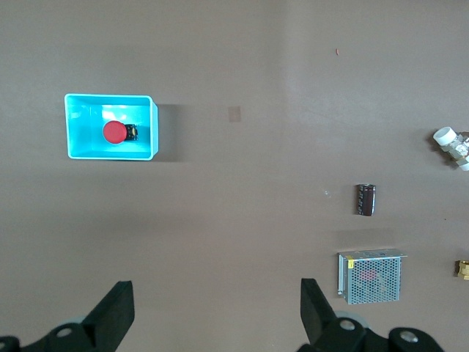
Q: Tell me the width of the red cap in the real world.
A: 38 millimeters
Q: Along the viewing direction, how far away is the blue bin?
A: 539 millimeters
